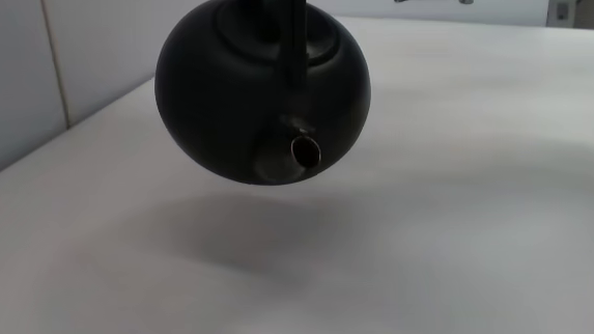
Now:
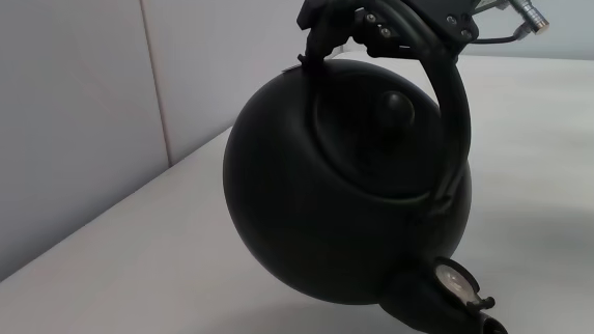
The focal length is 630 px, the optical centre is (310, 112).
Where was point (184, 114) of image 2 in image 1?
[83, 74]
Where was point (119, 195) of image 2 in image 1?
[11, 160]
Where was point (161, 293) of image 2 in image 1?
[51, 260]
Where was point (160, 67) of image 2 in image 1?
[54, 23]
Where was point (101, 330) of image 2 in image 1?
out of view
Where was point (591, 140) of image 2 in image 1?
[495, 100]
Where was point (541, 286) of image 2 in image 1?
[441, 240]
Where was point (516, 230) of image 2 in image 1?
[420, 187]
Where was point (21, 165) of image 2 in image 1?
out of view
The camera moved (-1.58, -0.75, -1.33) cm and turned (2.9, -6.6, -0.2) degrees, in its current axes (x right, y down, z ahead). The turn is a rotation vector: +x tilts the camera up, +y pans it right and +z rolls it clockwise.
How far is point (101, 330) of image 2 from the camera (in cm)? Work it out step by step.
Same point in image 1: out of view, so can't triangulate
Estimated depth ≈ 39.4 cm
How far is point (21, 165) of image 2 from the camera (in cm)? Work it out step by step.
Same point in image 1: out of view, so can't triangulate
Estimated depth ≈ 46.7 cm
